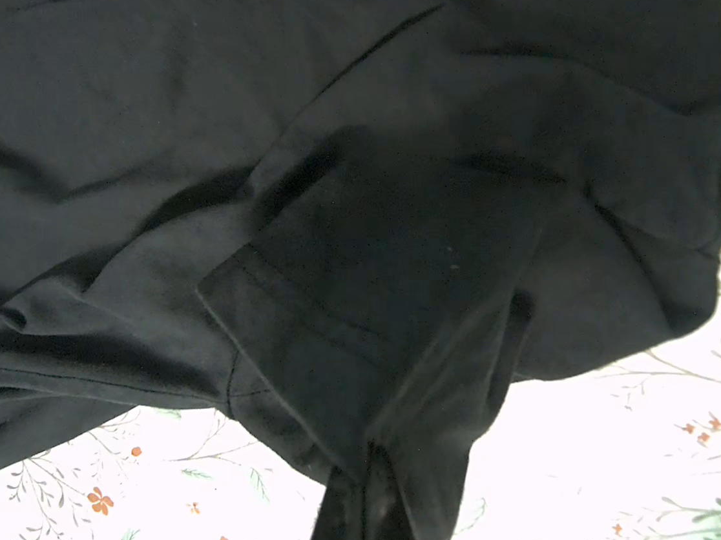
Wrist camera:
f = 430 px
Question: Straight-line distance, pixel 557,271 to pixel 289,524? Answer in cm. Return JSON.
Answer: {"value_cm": 18.5}

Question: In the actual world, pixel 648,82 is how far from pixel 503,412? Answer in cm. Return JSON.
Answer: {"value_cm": 13.6}

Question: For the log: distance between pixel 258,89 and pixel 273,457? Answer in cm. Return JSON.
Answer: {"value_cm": 17.4}

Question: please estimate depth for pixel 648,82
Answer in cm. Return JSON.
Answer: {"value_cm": 14.9}

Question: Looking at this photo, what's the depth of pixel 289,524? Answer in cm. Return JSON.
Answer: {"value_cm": 24.4}

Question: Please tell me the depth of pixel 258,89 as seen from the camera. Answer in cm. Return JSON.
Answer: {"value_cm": 18.6}

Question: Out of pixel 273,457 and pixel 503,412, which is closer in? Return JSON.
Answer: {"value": "pixel 503,412"}

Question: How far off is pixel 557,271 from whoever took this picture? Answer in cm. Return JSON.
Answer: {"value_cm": 16.7}

